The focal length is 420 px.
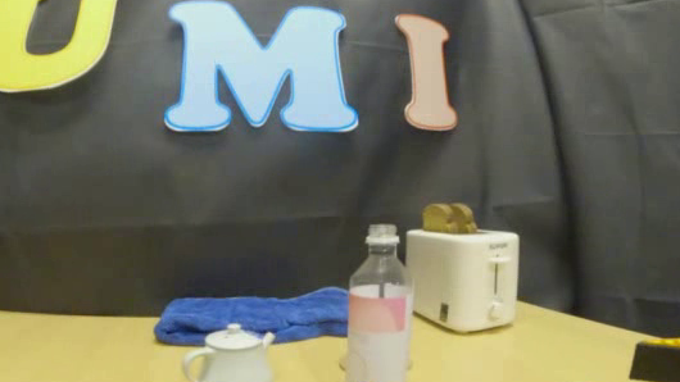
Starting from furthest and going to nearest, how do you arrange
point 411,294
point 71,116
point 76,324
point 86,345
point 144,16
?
point 144,16, point 71,116, point 76,324, point 86,345, point 411,294

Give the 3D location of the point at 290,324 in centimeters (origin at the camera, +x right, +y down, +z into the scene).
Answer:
(-7.3, 24.1, 61.4)

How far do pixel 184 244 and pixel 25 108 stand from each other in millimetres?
456

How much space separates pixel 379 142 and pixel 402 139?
5.8 cm

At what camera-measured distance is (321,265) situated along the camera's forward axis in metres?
0.796

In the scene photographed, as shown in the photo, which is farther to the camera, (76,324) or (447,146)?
(447,146)

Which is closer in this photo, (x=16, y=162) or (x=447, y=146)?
(x=16, y=162)

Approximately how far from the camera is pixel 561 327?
1.966ft

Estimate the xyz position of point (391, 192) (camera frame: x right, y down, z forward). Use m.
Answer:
(0.110, 0.004, 0.855)

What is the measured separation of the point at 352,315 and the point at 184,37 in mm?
696

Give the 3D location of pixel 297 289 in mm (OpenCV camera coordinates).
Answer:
(-81, 218, 779)

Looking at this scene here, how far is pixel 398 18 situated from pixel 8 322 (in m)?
1.125

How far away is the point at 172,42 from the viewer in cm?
73.5

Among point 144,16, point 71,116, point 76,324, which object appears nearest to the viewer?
point 76,324

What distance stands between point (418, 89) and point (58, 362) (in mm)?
916

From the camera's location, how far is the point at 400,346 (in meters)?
0.366

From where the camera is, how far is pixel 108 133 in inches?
26.49

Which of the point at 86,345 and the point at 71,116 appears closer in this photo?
the point at 86,345

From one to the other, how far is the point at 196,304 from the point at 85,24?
2.247 feet

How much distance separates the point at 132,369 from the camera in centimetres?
43.0

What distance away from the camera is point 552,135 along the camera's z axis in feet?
3.002

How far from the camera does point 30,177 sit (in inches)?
24.11

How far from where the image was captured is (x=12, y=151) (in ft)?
1.968
